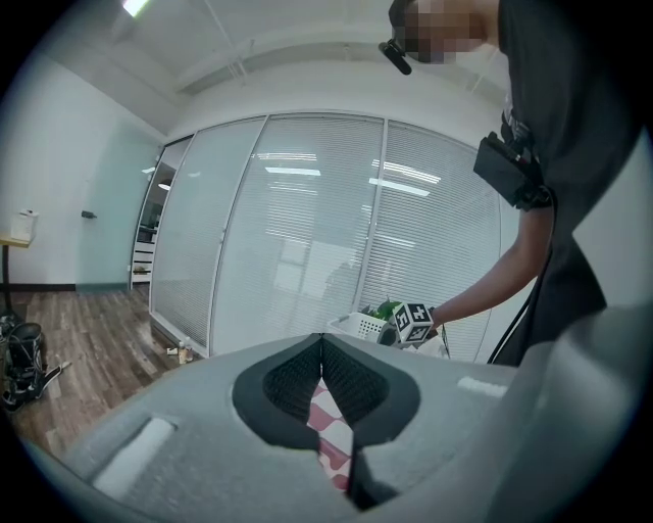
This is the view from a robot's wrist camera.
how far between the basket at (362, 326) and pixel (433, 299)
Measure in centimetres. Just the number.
63.1
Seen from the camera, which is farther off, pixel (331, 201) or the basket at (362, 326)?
pixel (331, 201)
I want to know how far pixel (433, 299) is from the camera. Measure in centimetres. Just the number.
89.3
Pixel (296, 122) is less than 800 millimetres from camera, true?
nope
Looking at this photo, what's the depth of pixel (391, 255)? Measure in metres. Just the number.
0.951
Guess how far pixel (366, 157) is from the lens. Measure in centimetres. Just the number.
101.5
